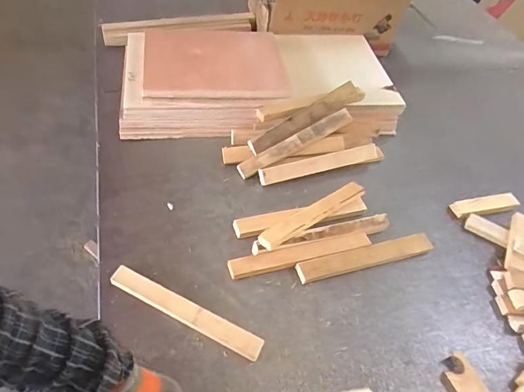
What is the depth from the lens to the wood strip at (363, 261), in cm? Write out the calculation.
Opposite edges: (298, 274), (430, 241)
Actual span across the line of sight ≈ 26.2 cm
Apparent span = √((430 - 298)² + (274 - 241)²) = 136 px
Focal length ≈ 420 px
Distance from the camera = focal length × actual span / apparent span = 420 × 26.2 / 136 = 80.9 cm
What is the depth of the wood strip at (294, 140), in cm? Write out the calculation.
Opposite edges: (239, 173), (350, 114)
Actual span across the line of sight ≈ 28.3 cm
Apparent span = √((350 - 239)² + (173 - 114)²) = 126 px
Distance from the camera = focal length × actual span / apparent span = 420 × 28.3 / 126 = 94.3 cm
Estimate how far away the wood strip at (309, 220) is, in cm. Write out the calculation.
Opposite edges: (260, 244), (362, 186)
Actual span across the line of sight ≈ 23.4 cm
Apparent span = √((362 - 260)² + (244 - 186)²) = 117 px
Distance from the camera = focal length × actual span / apparent span = 420 × 23.4 / 117 = 84.0 cm
